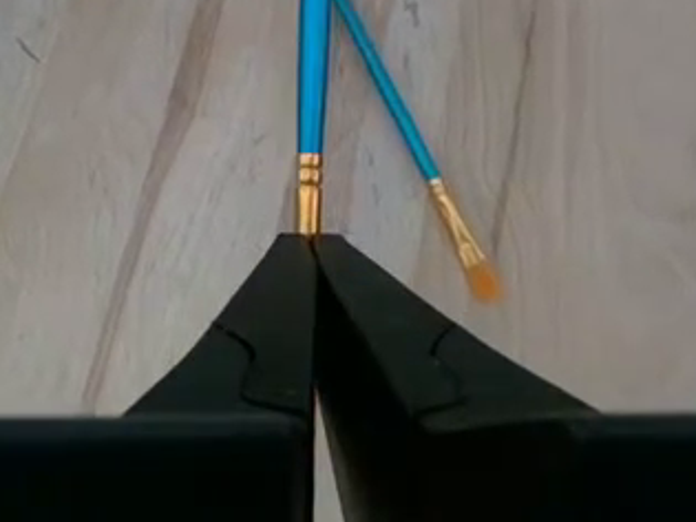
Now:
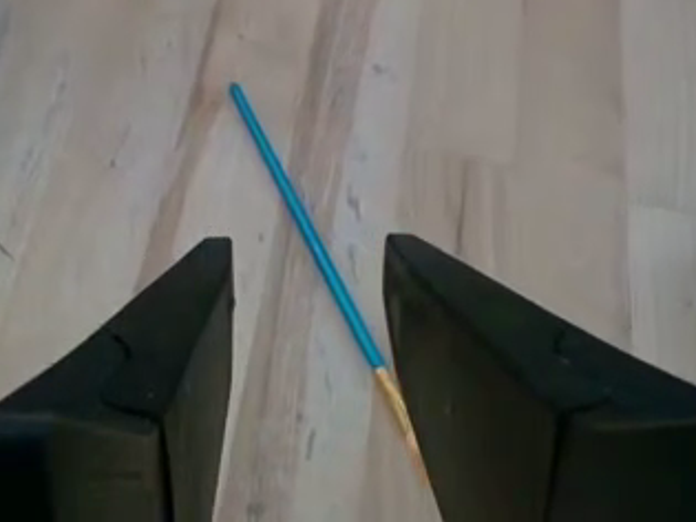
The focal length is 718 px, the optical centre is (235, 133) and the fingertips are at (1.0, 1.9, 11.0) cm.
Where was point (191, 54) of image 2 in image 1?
out of view
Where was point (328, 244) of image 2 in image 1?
[381, 49]
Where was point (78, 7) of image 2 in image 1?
out of view
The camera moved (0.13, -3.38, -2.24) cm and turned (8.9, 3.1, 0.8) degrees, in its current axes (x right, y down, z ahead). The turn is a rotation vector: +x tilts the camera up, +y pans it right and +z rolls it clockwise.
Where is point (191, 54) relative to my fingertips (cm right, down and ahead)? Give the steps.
Match in image 1: out of view, so can't triangulate
Depth ≈ 32.2 cm
Right of the camera = (x - centre x) * depth / focal length = (191 - 235) * 32.2 / 718 = -2.0 cm
Down from the camera = (y - centre y) * depth / focal length = (54 - 133) * 32.2 / 718 = -3.5 cm
Offset = (right, down, depth) - fingertips = (-2.0, -3.5, 32.2) - (1.0, 1.9, 11.0) = (-3.0, -5.4, 21.2) cm
Would closing now pinch that exact spot? no
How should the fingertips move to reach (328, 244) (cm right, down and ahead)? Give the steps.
Match in image 1: (381, 49)
Lens distortion: small
With the camera's turn undone = (381, 49) rotated by (-8.9, -3.1, -0.8) degrees = (340, 159)
Disparity in y = 159 - 244 = -85 px
Pixels from centre = 159 - 133 = 26 px
Depth = (focal length * move down - pixels from centre * move ahead) / disparity = (718 * (-3.38) - 26 * (-2.24)) / (-85) = (-2426.84 - (-58.24)) / (-85) = -2368.6 / (-85) = 27.9 cm
Right of the camera = (x - centre x) * depth / focal length = (328 - 235) * 27.9 / 718 = 3.6 cm
Down from the camera = (y - centre y) * depth / focal length = (244 - 133) * 27.9 / 718 = 4.3 cm
Offset = (right, down, depth) - fingertips = (3.6, 4.3, 27.9) - (1.0, 1.9, 11.0) = (2.6, 2.4, 16.9) cm
Would closing now pinch that exact spot? no
